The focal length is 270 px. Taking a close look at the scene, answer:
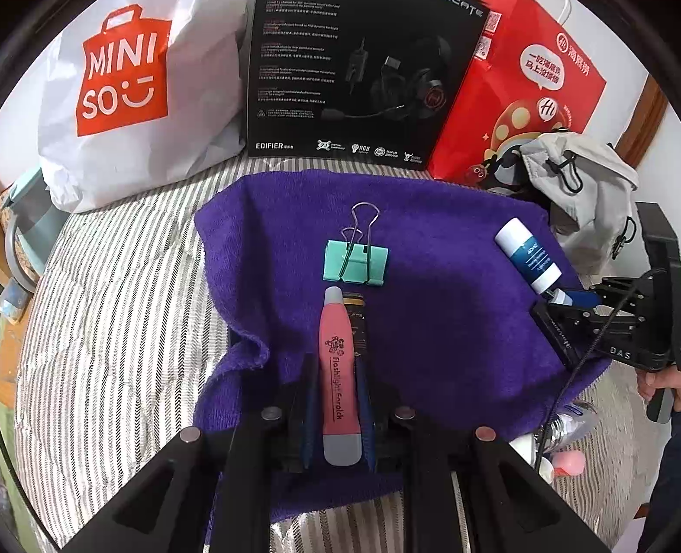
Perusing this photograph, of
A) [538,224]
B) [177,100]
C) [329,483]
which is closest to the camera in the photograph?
[329,483]

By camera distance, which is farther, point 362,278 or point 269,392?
point 362,278

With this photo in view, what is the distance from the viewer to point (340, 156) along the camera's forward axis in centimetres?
27.7

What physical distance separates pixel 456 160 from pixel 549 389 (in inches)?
10.35

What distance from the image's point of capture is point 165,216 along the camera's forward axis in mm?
199

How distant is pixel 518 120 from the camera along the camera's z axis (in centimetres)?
21.4

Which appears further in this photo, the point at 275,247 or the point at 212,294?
the point at 275,247

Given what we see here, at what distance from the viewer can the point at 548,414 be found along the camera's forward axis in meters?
0.121

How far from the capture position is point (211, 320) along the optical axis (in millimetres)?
157

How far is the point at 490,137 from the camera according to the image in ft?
0.786

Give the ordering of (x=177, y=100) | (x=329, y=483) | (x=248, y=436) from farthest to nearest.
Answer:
1. (x=177, y=100)
2. (x=329, y=483)
3. (x=248, y=436)

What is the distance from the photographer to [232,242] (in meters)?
0.149

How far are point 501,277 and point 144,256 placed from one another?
315 mm

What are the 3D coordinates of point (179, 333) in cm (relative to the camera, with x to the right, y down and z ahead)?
(-10.4, 3.5, 14.7)

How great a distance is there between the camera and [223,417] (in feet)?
0.302

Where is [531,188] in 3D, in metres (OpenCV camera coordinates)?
(0.273, -0.131, 0.293)

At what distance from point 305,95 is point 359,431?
0.881 feet

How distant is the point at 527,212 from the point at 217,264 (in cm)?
32.1

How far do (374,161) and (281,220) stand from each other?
0.517 ft

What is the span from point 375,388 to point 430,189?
0.624 ft

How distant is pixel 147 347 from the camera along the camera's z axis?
5.38 inches

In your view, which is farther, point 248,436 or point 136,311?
point 136,311

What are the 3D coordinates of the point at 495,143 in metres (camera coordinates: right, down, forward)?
(0.179, -0.158, 0.244)
